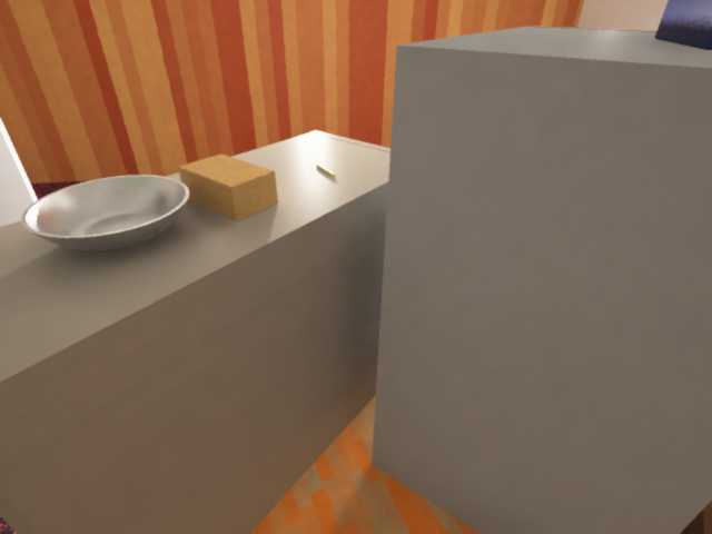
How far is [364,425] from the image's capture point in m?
0.627

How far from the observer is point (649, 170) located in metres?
0.237

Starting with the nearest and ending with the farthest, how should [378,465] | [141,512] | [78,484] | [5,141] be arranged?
[78,484] → [141,512] → [378,465] → [5,141]

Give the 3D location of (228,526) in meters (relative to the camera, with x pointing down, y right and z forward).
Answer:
(0.291, -0.143, 0.454)

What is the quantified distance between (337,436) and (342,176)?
38.6 centimetres

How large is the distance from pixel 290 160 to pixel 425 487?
458 mm

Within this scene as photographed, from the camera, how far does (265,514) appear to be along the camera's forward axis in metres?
0.513

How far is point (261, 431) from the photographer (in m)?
0.440

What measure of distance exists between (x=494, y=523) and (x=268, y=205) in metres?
0.448

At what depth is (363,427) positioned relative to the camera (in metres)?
0.624

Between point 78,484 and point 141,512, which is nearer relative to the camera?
point 78,484

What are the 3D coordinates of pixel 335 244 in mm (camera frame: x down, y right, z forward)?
(-24, -22, 427)

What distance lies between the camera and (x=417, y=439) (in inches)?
19.16

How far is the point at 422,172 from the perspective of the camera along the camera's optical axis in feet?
1.052

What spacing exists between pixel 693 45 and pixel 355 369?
1.600 feet

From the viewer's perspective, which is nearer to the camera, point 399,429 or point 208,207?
point 208,207

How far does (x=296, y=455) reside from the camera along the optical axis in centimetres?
52.5

